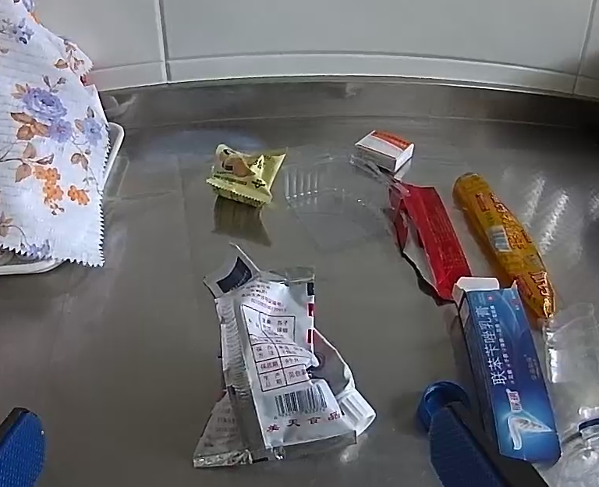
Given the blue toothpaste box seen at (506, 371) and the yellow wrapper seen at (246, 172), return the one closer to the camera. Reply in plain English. That's the blue toothpaste box.
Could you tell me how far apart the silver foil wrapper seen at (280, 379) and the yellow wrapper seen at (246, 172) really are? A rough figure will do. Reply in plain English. approx 9 inches
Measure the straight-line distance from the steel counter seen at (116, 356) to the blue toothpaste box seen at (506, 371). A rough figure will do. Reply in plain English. Looks like 10 inches.
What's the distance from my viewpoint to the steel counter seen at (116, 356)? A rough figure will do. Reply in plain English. Roughly 12 inches.
